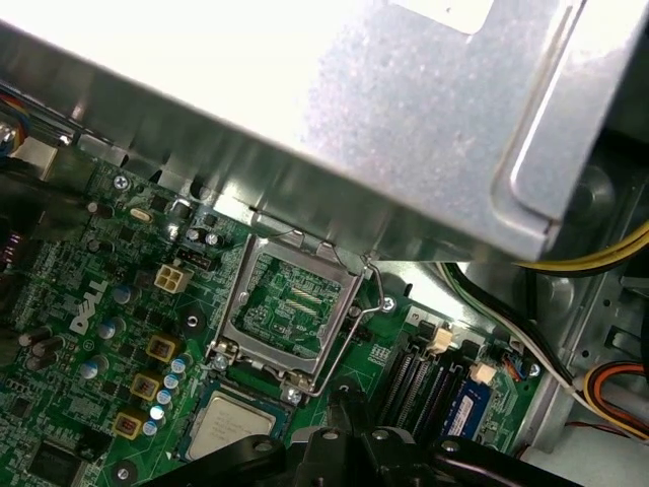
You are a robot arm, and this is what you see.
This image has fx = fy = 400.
Prompt: I want to know how far the point at 261,214 is from the camera. In cm, please.
Response: ~18.5 cm

Prompt: The point at 40,78 or the point at 275,393, farther from camera?
Response: the point at 275,393

Prompt: 40 cm — is the point at 165,171 closer than that to the camera?
Response: yes

Prompt: Find the depth of the point at 51,453. In cm, please.
Response: ~17.6 cm

Prompt: Report the depth value at the point at 104,240. In cm, please.
Response: ~18.1 cm

Prompt: How far away does the point at 264,277 sit from the point where this was shot? In cm, please.
Response: ~18.2 cm

